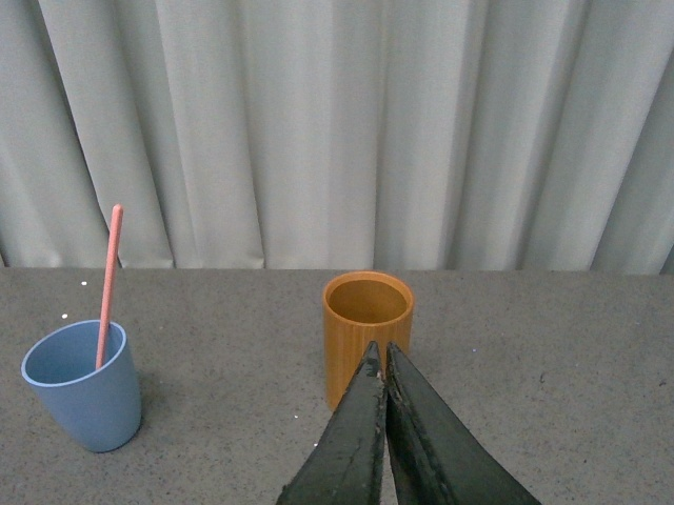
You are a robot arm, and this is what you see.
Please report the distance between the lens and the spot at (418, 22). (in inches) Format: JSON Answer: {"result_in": 19.8}
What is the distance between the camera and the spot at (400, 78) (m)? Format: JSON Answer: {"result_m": 0.544}
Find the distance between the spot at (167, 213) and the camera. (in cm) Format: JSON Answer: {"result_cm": 62.8}
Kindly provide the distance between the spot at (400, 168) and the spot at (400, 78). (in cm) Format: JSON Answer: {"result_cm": 12.2}
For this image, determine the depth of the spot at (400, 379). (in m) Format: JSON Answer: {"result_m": 0.084}
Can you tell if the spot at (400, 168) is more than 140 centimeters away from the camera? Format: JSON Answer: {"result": false}
